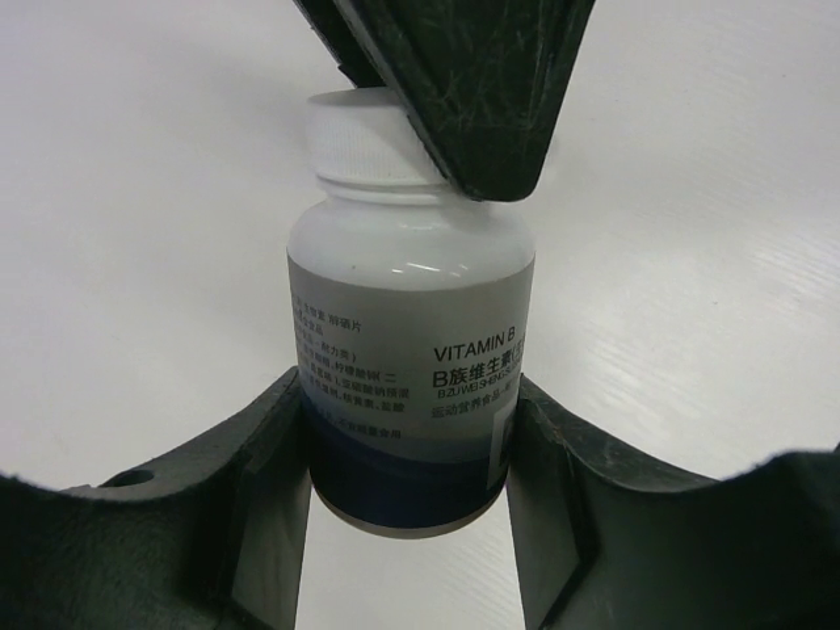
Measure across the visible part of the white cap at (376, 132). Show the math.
True size ≈ 1.6 cm
Opposite edges: (376, 88), (376, 185)
Apparent size = 185 - 88 = 97 px
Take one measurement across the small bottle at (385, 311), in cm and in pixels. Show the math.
True size ≈ 4.6 cm
Opposite edges: (293, 301), (524, 328)
Apparent size = √((524 - 293)² + (328 - 301)²) = 233 px
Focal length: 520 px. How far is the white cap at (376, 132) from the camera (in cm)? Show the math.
Distance = focal length × true size / apparent size = 520 × 1.6 / 97 = 8.6 cm
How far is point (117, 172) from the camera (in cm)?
37.0
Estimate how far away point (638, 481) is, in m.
0.069
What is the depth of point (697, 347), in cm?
27.2
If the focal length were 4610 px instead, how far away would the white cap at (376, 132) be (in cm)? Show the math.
Distance = focal length × true size / apparent size = 4610 × 1.6 / 97 = 76.0 cm
